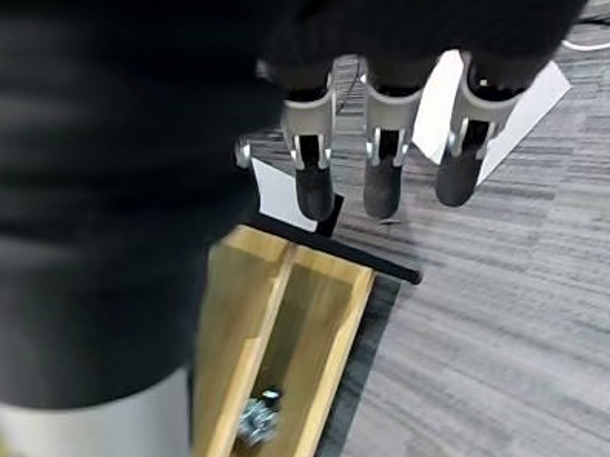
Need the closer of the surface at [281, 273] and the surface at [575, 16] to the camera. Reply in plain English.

For the surface at [281, 273] versus the surface at [575, 16], closer to the camera is the surface at [575, 16].

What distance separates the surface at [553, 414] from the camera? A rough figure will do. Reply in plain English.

The photo places the surface at [553, 414] at a depth of 621mm.

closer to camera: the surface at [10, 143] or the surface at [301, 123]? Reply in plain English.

The nearer to the camera, of the surface at [10, 143] and the surface at [301, 123], is the surface at [10, 143].

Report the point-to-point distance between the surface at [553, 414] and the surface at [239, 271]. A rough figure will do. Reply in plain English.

The segment joining the surface at [553, 414] and the surface at [239, 271] has a length of 484mm.

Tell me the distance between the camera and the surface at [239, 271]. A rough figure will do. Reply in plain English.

From the viewpoint of this photo, the surface at [239, 271] is 740mm away.

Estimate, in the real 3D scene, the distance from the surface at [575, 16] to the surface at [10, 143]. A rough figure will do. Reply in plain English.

From the surface at [575, 16] to the surface at [10, 143] it is 82mm.

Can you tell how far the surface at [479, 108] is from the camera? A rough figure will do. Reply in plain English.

The surface at [479, 108] has a depth from the camera of 138mm.

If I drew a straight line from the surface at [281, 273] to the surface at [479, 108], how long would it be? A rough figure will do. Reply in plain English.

distance from the surface at [281, 273] to the surface at [479, 108] is roughly 581mm

